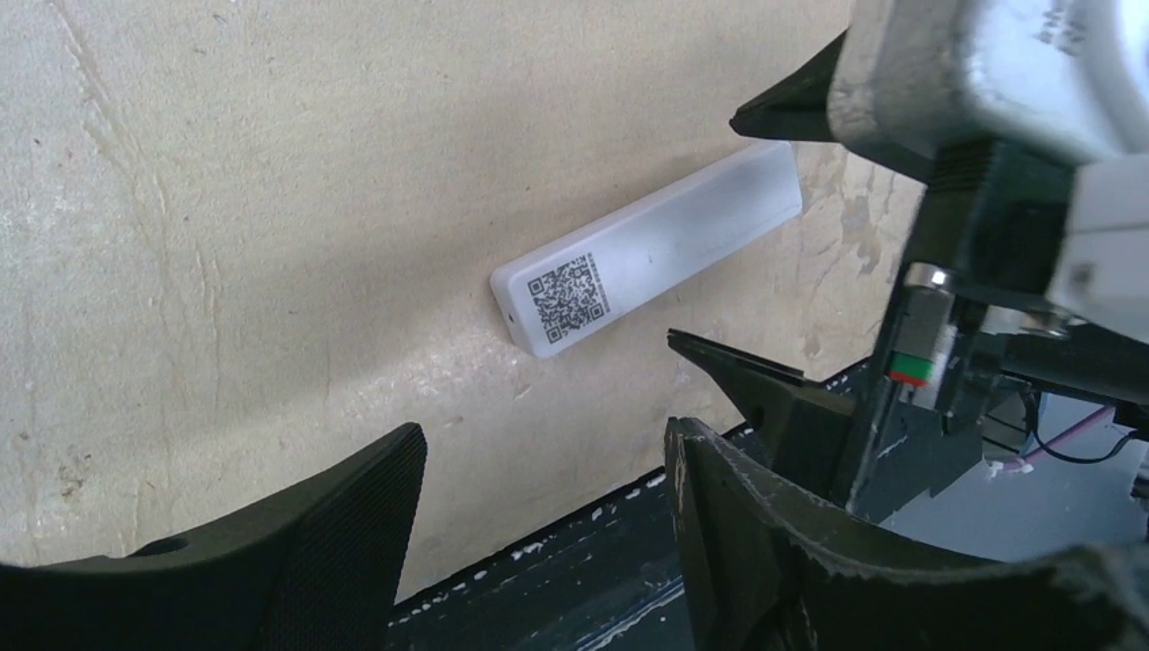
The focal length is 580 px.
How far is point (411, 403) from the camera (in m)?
0.215
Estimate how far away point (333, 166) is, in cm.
18.8
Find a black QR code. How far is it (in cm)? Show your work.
Pixel: (568, 294)
Edges: (538, 313), (601, 283)
Apparent size = √((601 − 538)² + (313 − 283)²) = 70 px
Physical size ≈ 2.7 cm
Distance = focal length × physical size ÷ apparent size = 580 × 2.7 ÷ 70 = 22.4 cm
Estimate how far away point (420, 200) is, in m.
0.204
